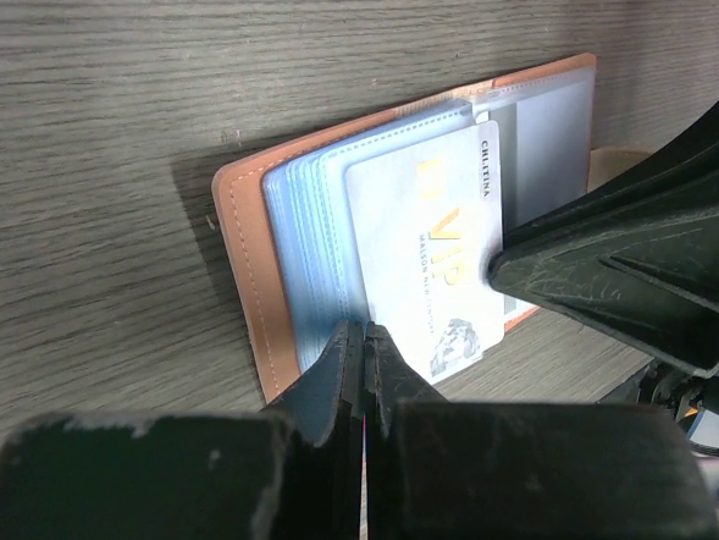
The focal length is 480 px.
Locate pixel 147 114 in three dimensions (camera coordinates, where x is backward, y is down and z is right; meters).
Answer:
(-0.107, -0.034, -0.047)

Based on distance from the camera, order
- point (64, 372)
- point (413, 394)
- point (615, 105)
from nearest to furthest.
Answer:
point (413, 394), point (64, 372), point (615, 105)

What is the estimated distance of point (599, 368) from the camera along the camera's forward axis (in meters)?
0.287

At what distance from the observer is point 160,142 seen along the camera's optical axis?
0.362 feet

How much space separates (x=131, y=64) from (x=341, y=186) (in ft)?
0.180

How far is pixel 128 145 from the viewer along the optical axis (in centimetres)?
10.7

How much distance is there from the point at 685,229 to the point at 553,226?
0.129 feet

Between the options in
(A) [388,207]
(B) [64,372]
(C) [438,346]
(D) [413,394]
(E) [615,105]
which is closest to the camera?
(D) [413,394]

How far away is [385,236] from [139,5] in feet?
0.265

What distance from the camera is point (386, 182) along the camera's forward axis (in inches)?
5.29

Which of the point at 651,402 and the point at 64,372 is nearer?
the point at 64,372

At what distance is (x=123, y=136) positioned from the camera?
0.347ft

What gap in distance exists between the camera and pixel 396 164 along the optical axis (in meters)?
0.134

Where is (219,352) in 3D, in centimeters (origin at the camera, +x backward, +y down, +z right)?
(-13.6, 2.3, -3.9)

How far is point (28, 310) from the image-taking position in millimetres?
106

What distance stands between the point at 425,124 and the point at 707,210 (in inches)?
3.39

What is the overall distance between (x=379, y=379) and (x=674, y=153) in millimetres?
133

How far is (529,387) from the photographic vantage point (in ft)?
0.803

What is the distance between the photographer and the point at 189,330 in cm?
12.9

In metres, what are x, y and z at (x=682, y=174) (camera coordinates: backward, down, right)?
(-0.151, -0.031, 0.105)

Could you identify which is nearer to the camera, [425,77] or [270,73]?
[270,73]

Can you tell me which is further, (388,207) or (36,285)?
(388,207)

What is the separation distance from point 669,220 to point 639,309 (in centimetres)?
3.8
